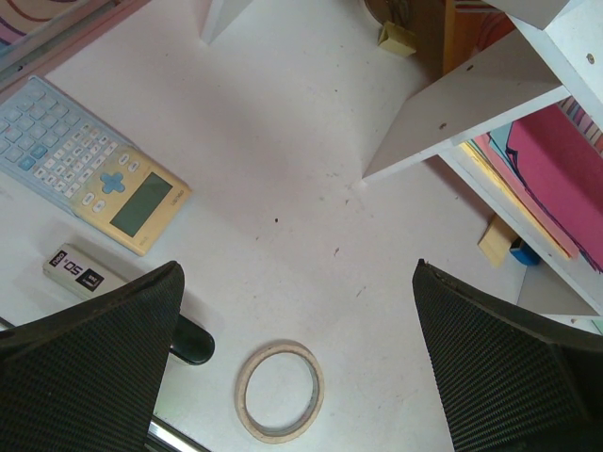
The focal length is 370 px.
The calculator at pixel (x=95, y=174) sits 31.6 centimetres from the camera.
Of the surface at (x=57, y=175) and the surface at (x=282, y=224), the one in front from the camera's view is the surface at (x=57, y=175).
Judging by eye, the surface at (x=20, y=330) is 8.0 centimetres from the camera.
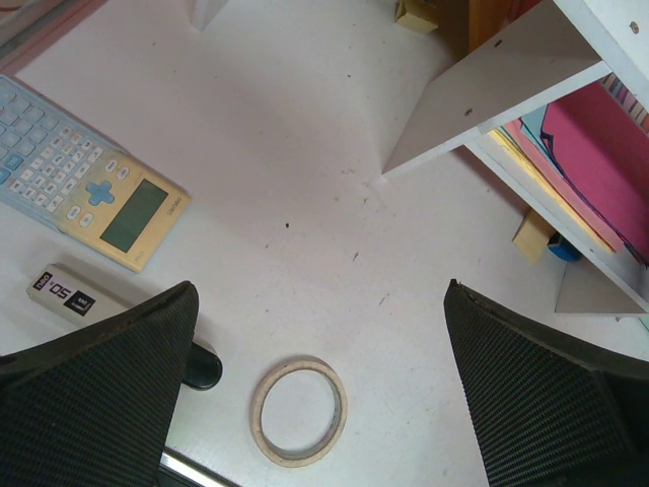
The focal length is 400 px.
The surface at (x=362, y=156) sits 44.7 centimetres from the camera.
Of the calculator at pixel (x=91, y=193) and the surface at (x=201, y=178), the one in front from the camera's view is the calculator at pixel (x=91, y=193).
Judging by eye, the tape roll at pixel (x=298, y=410) is 36.9 centimetres from the camera.
